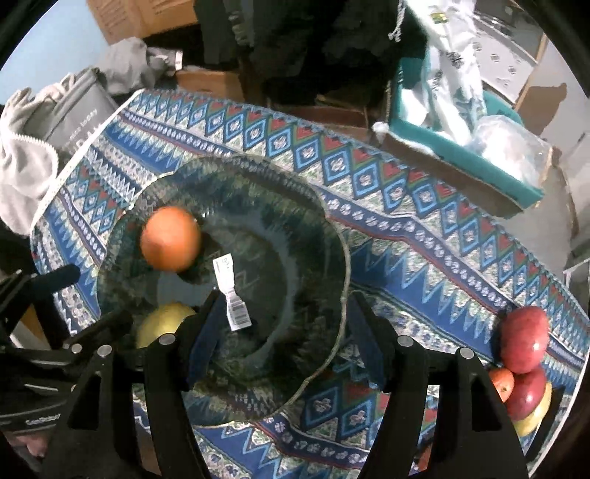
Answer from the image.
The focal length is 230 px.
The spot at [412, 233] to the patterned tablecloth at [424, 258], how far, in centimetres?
~2.5 cm

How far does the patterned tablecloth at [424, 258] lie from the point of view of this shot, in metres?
~0.173 m

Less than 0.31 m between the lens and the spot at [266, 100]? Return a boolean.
false

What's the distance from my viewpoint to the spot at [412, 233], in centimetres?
~17.6 cm

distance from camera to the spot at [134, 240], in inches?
~8.9 in

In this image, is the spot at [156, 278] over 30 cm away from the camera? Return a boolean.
false

